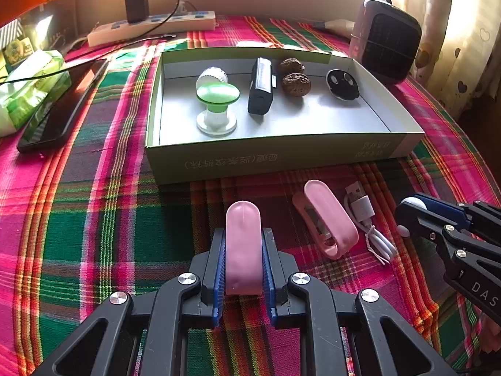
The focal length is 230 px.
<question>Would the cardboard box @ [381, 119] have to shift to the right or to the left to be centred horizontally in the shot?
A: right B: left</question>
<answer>B</answer>
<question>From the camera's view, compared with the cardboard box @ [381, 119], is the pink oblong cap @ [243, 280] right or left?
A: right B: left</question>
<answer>B</answer>
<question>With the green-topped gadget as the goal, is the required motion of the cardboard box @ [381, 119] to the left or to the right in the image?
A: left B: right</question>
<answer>A</answer>
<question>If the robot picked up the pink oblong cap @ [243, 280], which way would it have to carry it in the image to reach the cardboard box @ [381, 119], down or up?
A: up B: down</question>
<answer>A</answer>
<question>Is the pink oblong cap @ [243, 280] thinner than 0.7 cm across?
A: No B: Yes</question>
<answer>A</answer>
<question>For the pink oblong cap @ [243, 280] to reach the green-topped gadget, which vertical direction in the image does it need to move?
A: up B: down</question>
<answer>A</answer>
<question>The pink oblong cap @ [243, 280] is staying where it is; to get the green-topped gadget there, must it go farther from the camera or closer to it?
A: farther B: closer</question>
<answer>B</answer>
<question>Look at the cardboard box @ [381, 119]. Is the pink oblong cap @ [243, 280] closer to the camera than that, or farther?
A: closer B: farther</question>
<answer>A</answer>
